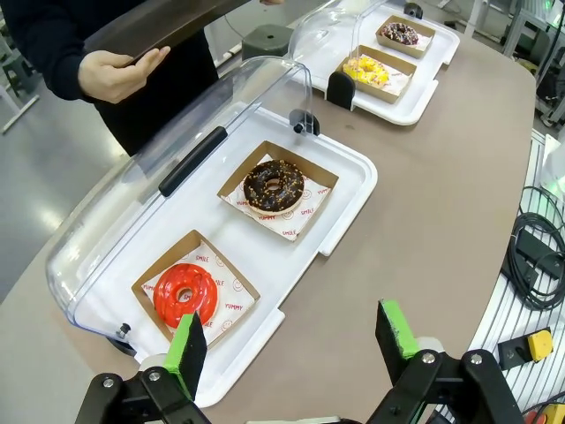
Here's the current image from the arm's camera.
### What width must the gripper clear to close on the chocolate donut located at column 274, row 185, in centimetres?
9.1 centimetres

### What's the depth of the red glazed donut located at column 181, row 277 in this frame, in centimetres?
41.9 centimetres

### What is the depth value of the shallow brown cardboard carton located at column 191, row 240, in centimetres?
45.6 centimetres

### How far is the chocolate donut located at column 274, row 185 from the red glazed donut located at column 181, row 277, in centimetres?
19.5 centimetres

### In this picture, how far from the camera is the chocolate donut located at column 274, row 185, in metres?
0.489 metres

